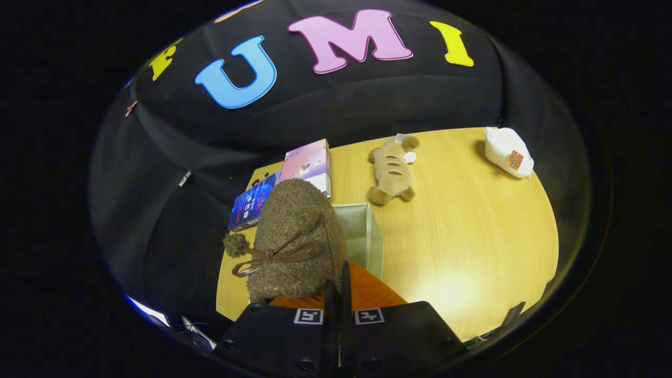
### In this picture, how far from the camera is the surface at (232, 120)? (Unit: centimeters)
Somewhere near 56.7 cm.

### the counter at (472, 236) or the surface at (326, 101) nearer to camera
The counter at (472, 236), it seems.

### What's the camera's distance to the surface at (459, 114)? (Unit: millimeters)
Looks like 536 mm.

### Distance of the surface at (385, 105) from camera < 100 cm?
Yes

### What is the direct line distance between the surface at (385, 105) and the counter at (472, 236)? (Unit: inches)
Roughly 22.2 in.

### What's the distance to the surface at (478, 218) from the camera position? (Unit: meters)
It's roughly 0.319 m from the lens.

